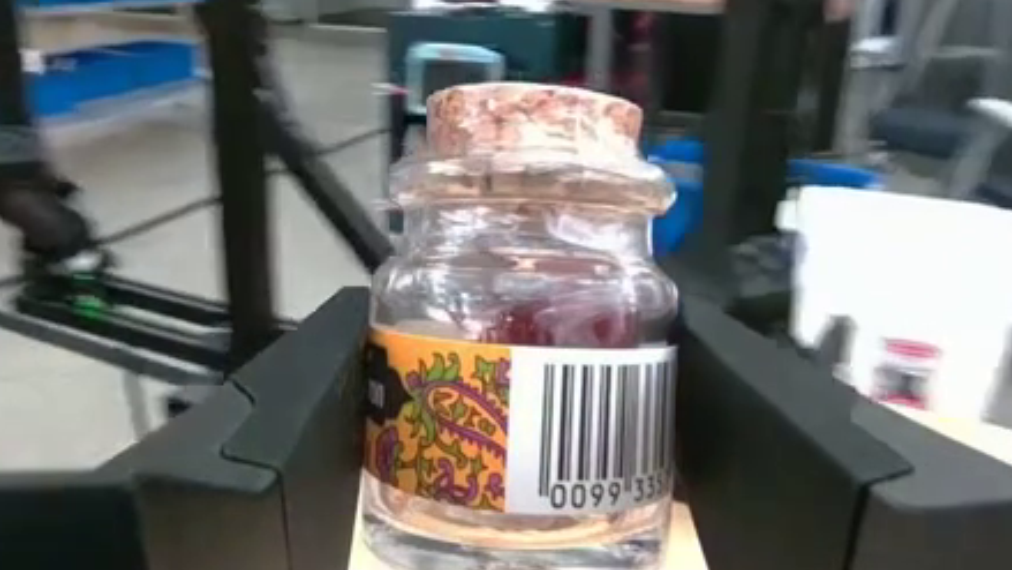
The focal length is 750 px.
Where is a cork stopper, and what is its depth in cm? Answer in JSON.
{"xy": [494, 118], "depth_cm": 9.3}
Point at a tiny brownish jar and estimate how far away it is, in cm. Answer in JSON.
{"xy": [519, 361], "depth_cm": 8.2}
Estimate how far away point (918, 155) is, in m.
2.58
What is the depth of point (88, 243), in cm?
71.4
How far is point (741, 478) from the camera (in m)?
0.08
